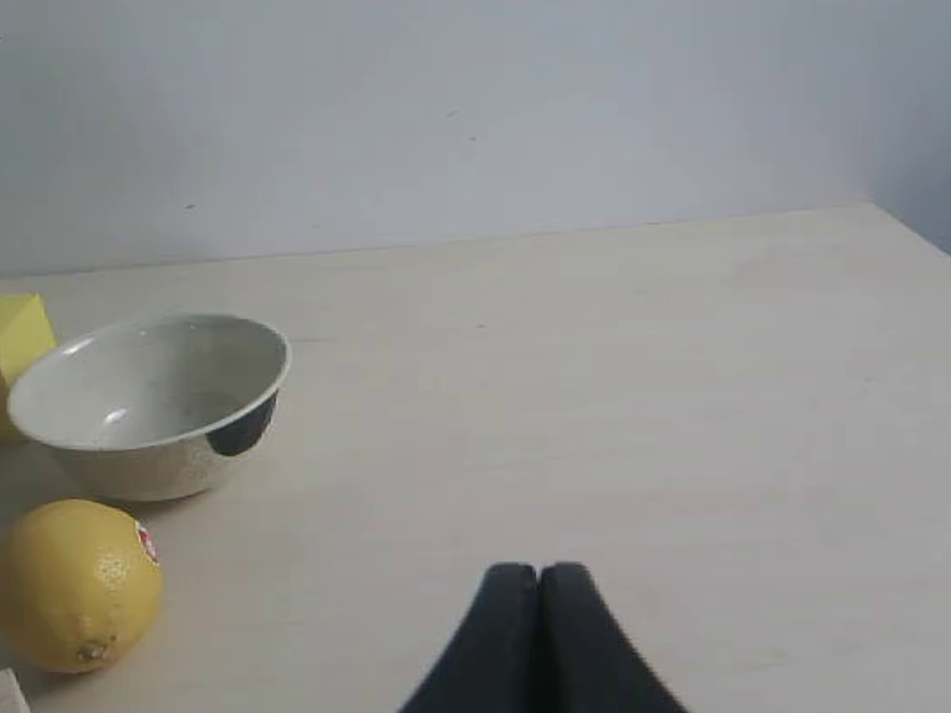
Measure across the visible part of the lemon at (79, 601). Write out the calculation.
True span: about 6.4 cm
Opposite edges: (44, 504), (103, 667)
Span in pixels = sqrt((103 - 44)^2 + (667 - 504)^2) = 173 px
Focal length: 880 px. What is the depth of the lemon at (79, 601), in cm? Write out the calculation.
Distance from the camera = focal length * true span / span in pixels = 880 * 6.4 / 173 = 32.6 cm
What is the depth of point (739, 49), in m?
0.650
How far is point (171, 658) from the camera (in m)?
0.345
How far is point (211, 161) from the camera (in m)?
0.630
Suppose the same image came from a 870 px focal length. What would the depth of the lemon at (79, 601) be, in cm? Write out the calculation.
Distance from the camera = focal length * true span / span in pixels = 870 * 6.4 / 173 = 32.2 cm
